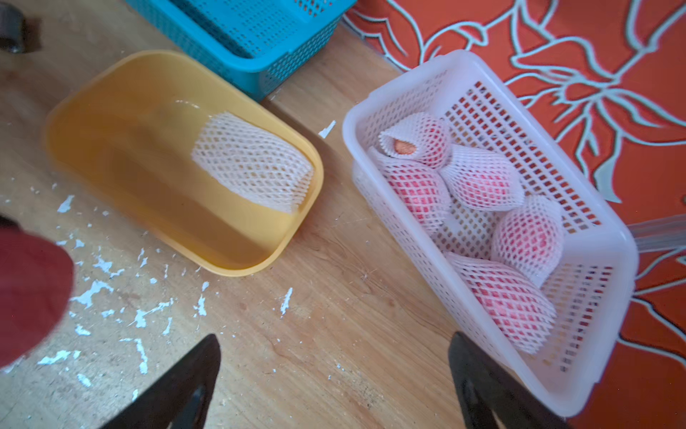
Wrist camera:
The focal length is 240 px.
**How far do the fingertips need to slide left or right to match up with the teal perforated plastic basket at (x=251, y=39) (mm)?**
138 mm to the left, more or less.

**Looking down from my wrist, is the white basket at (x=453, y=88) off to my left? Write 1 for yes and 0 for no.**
0

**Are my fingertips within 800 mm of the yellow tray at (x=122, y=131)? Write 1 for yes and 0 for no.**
1

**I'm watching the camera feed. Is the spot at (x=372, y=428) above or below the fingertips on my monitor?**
The spot at (x=372, y=428) appears below the fingertips in the image.

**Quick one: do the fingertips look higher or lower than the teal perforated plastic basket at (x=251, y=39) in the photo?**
The fingertips are lower in the photo.

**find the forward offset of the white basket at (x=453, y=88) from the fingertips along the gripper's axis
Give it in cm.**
35.5 cm from the fingertips.

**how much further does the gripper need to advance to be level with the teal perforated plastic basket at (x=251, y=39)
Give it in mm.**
390 mm along the approach axis.

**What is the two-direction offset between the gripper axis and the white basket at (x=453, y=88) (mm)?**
It's 182 mm to the right and 78 mm up in the gripper's frame.

